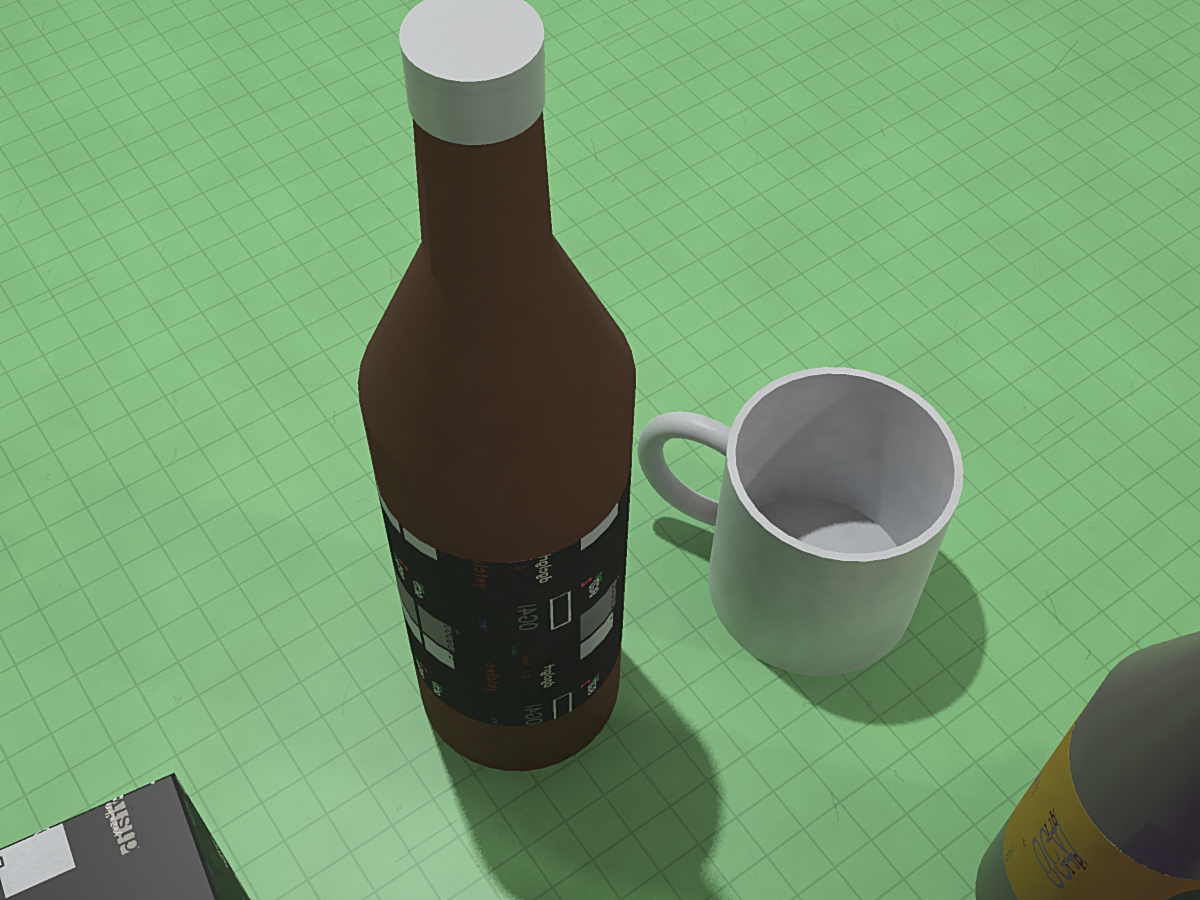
Distance (the bottle located at (499, 412), the mug located at (824, 493)) - 26 cm
depth reading for the bottle located at (499, 412) - 35 cm
the point at (264, 465) ↔ the point at (467, 596) distance - 21 cm
measured depth of the point at (264, 465) - 59 cm
real distance the point at (753, 650) to the point at (1166, 742) - 20 cm
camera range to the mug located at (824, 493) - 58 cm
the point at (613, 242) ↔ the point at (521, 757) distance - 27 cm
